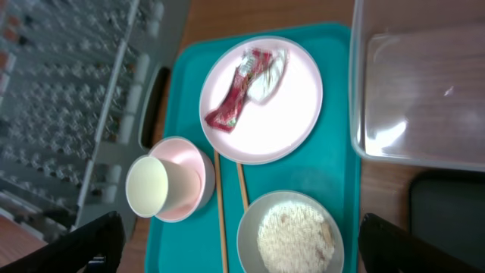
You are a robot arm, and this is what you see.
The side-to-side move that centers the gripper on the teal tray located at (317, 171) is 9.7 cm to the right.
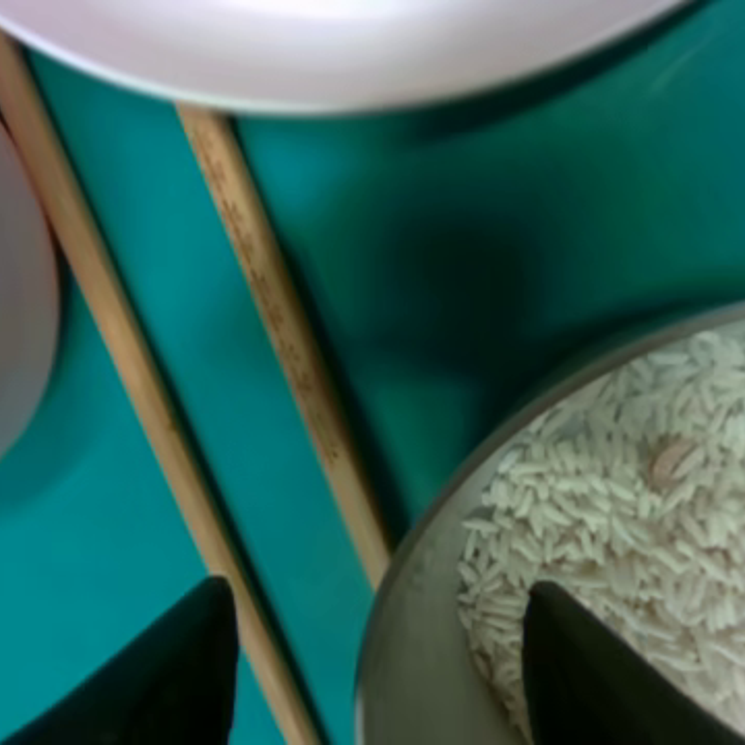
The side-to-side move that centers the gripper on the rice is 5.9 cm to the right.
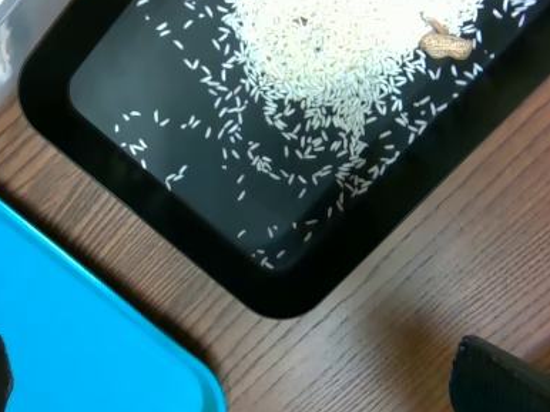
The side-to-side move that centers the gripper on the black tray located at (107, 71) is 6.7 cm to the left.
